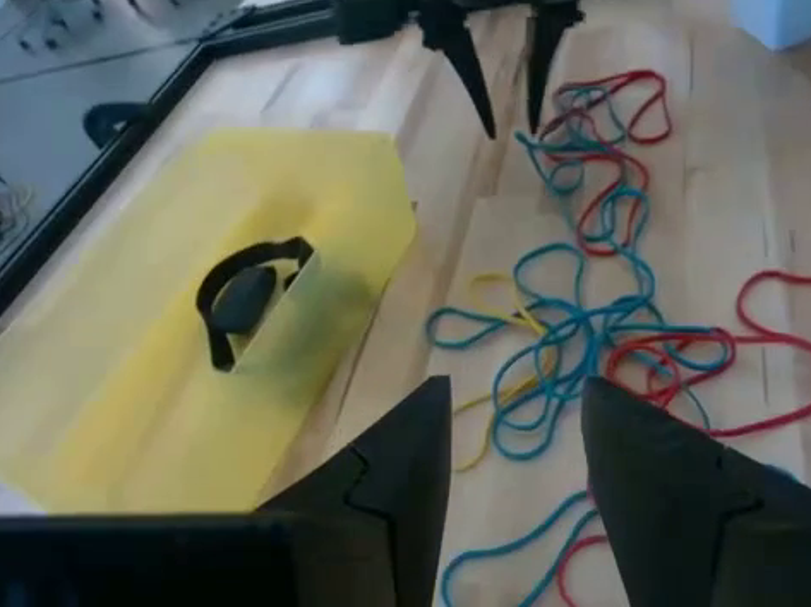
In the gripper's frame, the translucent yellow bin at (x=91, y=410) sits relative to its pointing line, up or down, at 0.135 m down.
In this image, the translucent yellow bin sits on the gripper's left.
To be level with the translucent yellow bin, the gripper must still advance 0.219 m.
